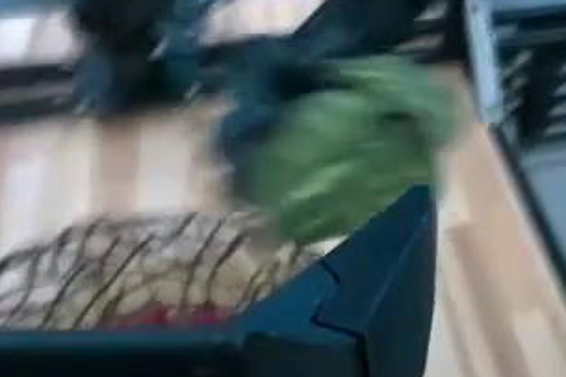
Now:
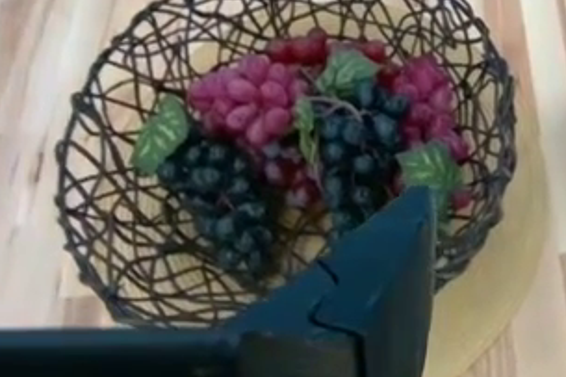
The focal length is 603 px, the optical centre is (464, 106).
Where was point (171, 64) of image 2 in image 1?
out of view
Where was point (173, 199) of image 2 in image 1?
out of view
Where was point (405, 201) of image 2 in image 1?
on the gripper
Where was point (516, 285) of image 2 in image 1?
out of view
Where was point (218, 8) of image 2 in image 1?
[25, 301]
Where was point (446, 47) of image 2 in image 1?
hidden
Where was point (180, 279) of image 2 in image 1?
out of view
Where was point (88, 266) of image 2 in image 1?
out of view
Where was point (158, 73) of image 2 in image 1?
out of view
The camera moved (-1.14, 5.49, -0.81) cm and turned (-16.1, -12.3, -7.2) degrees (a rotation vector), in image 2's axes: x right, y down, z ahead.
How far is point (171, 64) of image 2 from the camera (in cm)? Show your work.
Same point in image 1: out of view, so can't triangulate
Estimated depth ≈ 47.9 cm
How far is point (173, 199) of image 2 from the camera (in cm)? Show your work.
Same point in image 1: out of view, so can't triangulate
Estimated depth ≈ 46.2 cm
